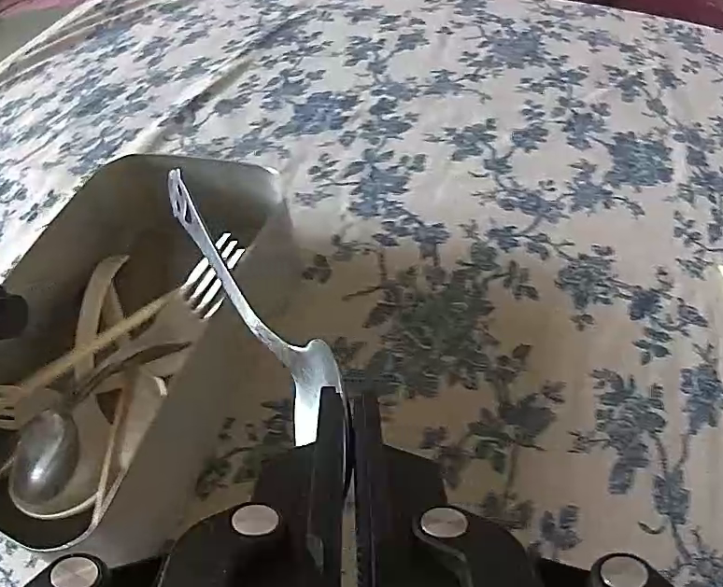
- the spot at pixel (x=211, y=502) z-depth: 8.9 inches
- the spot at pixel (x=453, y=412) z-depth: 9.7 inches
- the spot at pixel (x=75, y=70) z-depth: 20.8 inches
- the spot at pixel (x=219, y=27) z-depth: 21.6 inches
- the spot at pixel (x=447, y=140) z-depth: 14.7 inches
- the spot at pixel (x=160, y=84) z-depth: 18.6 inches
